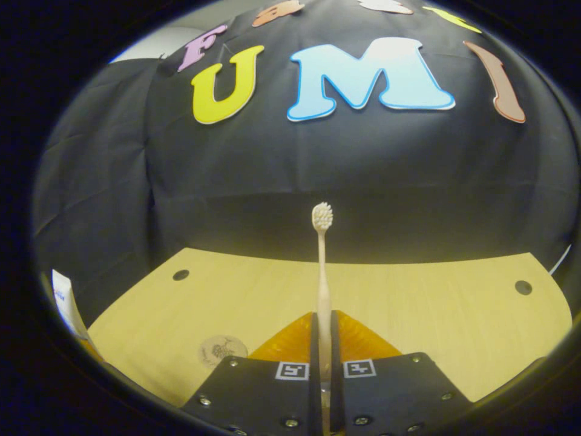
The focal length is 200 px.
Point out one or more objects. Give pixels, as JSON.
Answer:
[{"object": "toothbrush", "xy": [324, 272]}]

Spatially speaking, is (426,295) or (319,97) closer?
(426,295)

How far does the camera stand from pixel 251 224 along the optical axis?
20.96 inches

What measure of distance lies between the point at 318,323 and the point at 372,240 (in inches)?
13.27

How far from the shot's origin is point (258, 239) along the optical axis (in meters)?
0.54

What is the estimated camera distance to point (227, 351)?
239 mm

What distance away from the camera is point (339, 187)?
1.310 ft

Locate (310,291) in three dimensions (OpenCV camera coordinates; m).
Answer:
(0.037, 0.172, 0.375)

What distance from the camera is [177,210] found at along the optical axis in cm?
66.5

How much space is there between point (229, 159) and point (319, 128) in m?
0.27

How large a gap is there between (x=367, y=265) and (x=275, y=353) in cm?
39.0

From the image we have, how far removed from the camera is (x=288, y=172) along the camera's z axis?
0.44 metres

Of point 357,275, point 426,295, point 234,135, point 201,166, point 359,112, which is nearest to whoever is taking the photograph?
point 426,295

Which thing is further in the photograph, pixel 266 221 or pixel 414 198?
pixel 266 221

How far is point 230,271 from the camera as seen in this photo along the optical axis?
49.3 cm

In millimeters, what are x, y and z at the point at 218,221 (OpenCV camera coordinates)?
(-229, 10, 585)

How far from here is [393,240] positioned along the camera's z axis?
0.39 metres

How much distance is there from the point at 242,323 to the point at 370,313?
23.4 centimetres
